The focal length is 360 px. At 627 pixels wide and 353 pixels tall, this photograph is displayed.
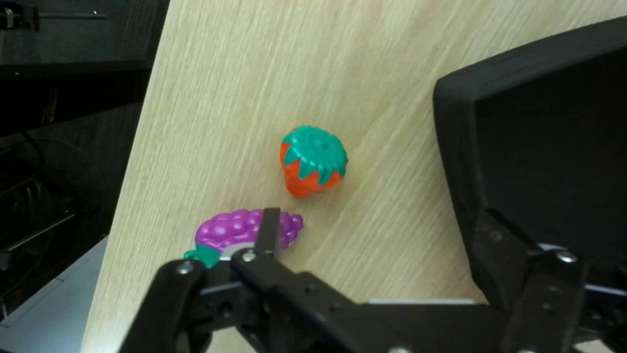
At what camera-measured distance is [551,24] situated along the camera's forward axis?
0.221 m

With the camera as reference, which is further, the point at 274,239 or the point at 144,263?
the point at 144,263

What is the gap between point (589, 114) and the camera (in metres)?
0.229

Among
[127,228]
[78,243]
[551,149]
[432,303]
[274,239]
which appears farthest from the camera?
[78,243]

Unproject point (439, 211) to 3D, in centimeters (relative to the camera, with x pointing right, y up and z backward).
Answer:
(9.3, -2.4, -26.6)

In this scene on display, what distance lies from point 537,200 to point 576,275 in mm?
166

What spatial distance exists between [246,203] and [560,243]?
0.231 m

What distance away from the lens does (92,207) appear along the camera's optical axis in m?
1.100

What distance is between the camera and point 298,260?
287 millimetres

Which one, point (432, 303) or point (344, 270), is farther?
point (344, 270)

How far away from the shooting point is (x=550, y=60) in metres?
0.188

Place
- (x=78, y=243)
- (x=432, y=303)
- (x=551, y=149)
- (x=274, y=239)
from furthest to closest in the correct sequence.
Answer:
(x=78, y=243) > (x=551, y=149) > (x=274, y=239) > (x=432, y=303)

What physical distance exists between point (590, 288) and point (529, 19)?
17.8 centimetres

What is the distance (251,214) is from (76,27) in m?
1.007

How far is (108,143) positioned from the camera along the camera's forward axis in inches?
41.33

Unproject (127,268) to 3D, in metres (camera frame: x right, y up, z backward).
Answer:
(-0.153, -0.075, -0.297)

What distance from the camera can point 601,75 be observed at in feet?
0.719

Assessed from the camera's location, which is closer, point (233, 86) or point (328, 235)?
point (233, 86)

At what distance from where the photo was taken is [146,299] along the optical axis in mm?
95

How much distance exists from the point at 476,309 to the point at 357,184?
0.172m

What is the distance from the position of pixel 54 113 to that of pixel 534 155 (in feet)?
2.090

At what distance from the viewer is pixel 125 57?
972 mm

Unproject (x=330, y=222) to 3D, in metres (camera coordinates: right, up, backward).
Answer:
(0.013, -0.034, -0.274)
